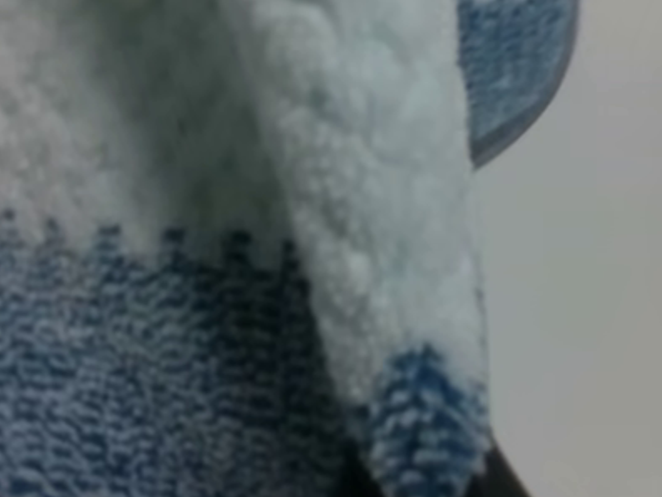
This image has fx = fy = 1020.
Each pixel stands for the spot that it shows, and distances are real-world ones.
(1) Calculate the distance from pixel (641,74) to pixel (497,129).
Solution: 71 mm
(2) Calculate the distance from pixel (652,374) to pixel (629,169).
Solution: 59 mm
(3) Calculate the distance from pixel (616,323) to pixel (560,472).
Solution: 42 mm
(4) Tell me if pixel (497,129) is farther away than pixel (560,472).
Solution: nope
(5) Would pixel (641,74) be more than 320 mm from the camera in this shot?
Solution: nope
